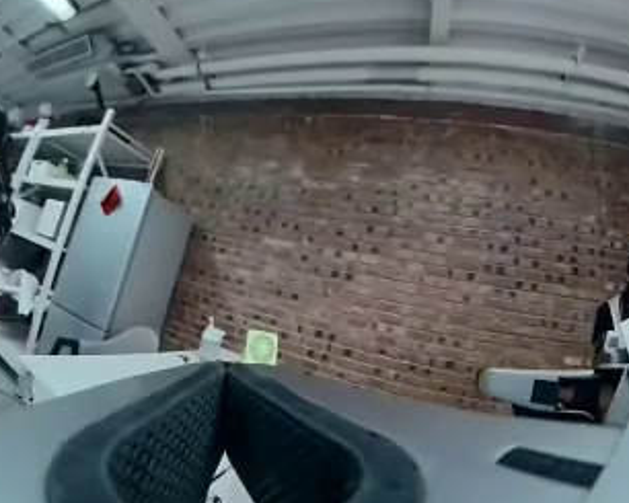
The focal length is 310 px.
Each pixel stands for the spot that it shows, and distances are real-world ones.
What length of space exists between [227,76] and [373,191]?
1340 mm

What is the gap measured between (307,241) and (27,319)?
2.463 metres

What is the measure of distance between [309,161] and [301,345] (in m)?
1.183

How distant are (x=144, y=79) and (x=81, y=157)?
943mm

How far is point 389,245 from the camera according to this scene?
1.871 metres

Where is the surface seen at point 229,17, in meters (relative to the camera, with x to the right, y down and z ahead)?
(-0.532, -1.718, 1.836)

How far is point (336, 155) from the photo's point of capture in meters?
2.043

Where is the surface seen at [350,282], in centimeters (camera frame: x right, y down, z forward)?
(20.9, 17.9, 186.0)

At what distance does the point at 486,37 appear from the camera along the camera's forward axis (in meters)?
1.799

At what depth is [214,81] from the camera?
6.648ft

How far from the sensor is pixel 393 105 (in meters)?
2.060

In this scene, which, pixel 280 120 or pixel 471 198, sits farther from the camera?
pixel 280 120

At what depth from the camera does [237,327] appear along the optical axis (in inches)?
74.67

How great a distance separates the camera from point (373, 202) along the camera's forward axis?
6.370ft

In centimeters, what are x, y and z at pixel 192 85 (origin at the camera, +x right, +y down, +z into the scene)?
(-89.8, -130.3, 206.1)

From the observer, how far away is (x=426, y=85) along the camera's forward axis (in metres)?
1.858

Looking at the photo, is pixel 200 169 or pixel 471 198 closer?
pixel 471 198

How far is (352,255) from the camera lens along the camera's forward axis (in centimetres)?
189.1

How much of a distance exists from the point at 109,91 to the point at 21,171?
3.812 feet

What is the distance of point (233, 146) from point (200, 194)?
0.442 m

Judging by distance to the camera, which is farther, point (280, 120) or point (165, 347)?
point (280, 120)
